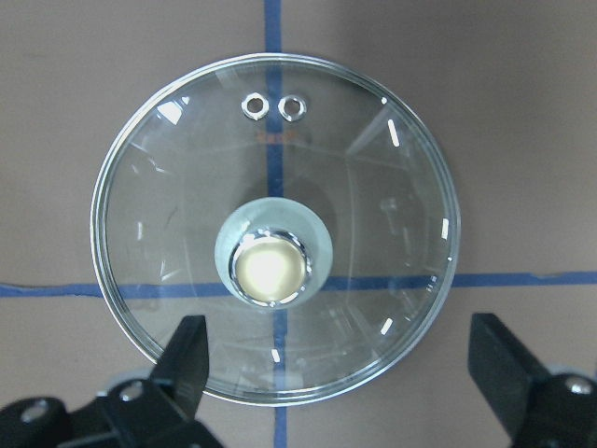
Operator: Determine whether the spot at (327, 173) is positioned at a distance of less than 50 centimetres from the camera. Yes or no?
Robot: Yes
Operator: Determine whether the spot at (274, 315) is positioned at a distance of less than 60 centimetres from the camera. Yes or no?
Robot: Yes
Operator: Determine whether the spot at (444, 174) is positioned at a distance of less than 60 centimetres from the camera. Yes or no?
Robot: Yes
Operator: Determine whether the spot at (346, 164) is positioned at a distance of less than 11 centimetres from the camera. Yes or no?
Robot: No
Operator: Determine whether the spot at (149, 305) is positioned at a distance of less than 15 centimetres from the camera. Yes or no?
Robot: No
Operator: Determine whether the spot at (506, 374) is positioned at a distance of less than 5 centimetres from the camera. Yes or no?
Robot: No
